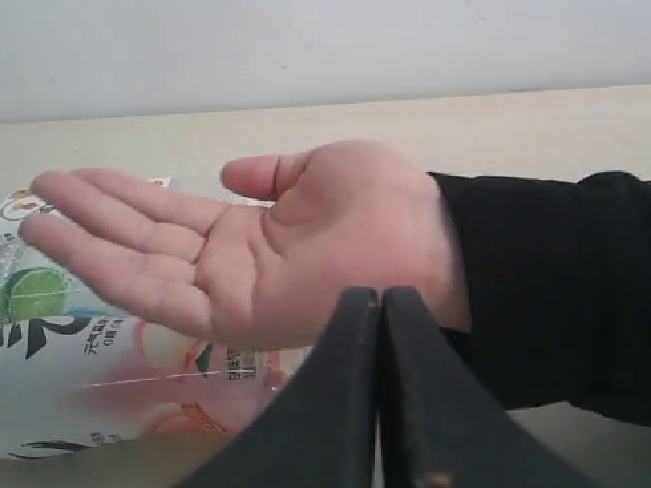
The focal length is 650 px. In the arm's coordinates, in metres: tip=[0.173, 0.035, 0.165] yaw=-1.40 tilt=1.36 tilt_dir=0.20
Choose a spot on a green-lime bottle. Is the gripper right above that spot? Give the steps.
Green-lime bottle: at (21, 290)
Where the gripper would land: below the picture
Error right in the picture ≈ -0.213 m
Error up in the picture ≈ 0.187 m
Picture right, in the arm's axes = (cos(yaw), sin(yaw)) = (cos(-1.40), sin(-1.40)) = (0.170, -0.985)
Picture up, in the arm's axes = (-sin(yaw), cos(yaw)) = (0.985, 0.170)
Move = error right × picture right + error up × picture up = -0.213 × (0.170, -0.985) + 0.187 × (0.985, 0.170) = (0.148, 0.242) m
Target = tip + move = (0.173, 0.035) + (0.148, 0.242) = (0.321, 0.277) m
Length of the move = √(0.148² + 0.242²) = 0.284 m
Lined up (within 0.02 m)? 0.284 ≥ 0.02, so no
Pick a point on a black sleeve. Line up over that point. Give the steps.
Black sleeve: at (617, 285)
Where the gripper would land: below the picture
Error right in the picture ≈ 0.070 m
Error up in the picture ≈ 0.070 m
Picture right, in the arm's axes = (cos(yaw), sin(yaw)) = (cos(-1.40), sin(-1.40)) = (0.170, -0.985)
Picture up, in the arm's axes = (-sin(yaw), cos(yaw)) = (0.985, 0.170)
Move = error right × picture right + error up × picture up = 0.070 × (0.170, -0.985) + 0.070 × (0.985, 0.170) = (0.081, -0.057) m
Target = tip + move = (0.173, 0.035) + (0.081, -0.057) = (0.254, -0.022) m
Length of the move = √(0.081² + (-0.057)²) = 0.099 m
Lined up to begin with (within 0.02 m)? 0.099 ≥ 0.02, so no
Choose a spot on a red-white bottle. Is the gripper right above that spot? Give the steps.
Red-white bottle: at (75, 390)
Where the gripper would land: below the picture
Error right in the picture ≈ -0.157 m
Error up in the picture ≈ 0.118 m
Picture right, in the arm's axes = (cos(yaw), sin(yaw)) = (cos(-1.40), sin(-1.40)) = (0.170, -0.985)
Picture up, in the arm's axes = (-sin(yaw), cos(yaw)) = (0.985, 0.170)
Move = error right × picture right + error up × picture up = -0.157 × (0.170, -0.985) + 0.118 × (0.985, 0.170) = (0.090, 0.175) m
Target = tip + move = (0.173, 0.035) + (0.090, 0.175) = (0.263, 0.210) m
Length of the move = √(0.090² + 0.175²) = 0.197 m
Lined up (within 0.02 m)? 0.197 ≥ 0.02, so no
